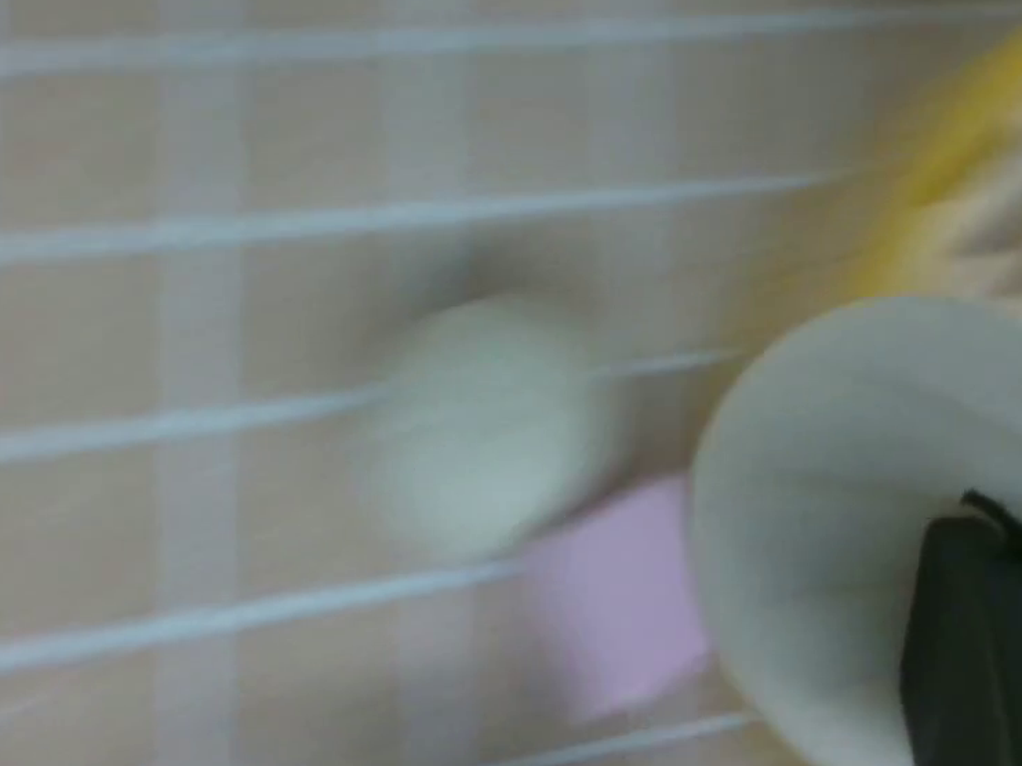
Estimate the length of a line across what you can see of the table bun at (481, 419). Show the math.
Actual span ≈ 4.6 cm
Endpoints: (430, 317), (535, 528)
Apparent span = √((535 - 430)² + (528 - 317)²) = 236 px
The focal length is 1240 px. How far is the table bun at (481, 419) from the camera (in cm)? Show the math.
Depth = focal length × actual span / apparent span = 1240 × 4.6 / 236 = 24.2 cm
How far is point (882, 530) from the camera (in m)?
0.117
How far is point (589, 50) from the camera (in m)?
0.290
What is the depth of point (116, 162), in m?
0.264
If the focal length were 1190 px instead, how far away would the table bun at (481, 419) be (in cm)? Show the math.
Depth = focal length × actual span / apparent span = 1190 × 4.6 / 236 = 23.2 cm
